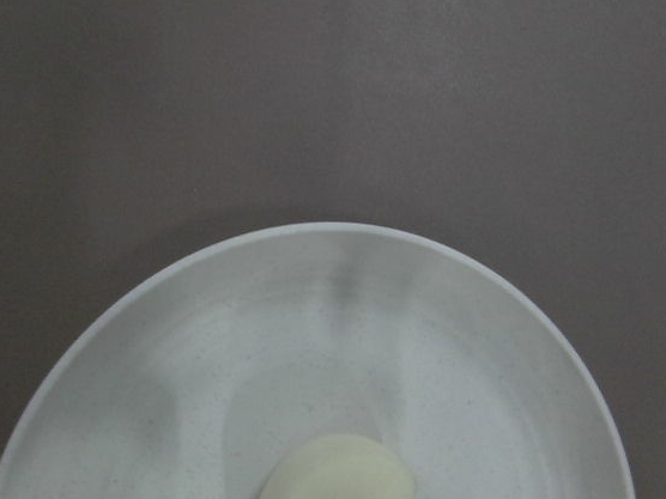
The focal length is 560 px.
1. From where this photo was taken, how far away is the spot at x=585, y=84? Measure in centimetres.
24.3 cm
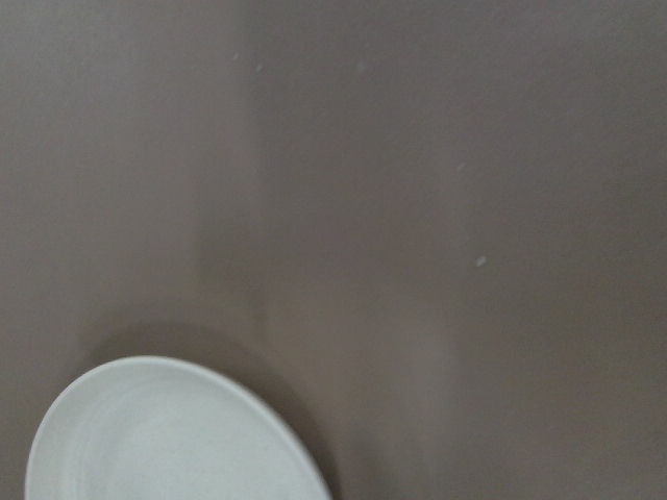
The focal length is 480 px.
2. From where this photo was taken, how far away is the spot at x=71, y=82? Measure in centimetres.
27.5 cm
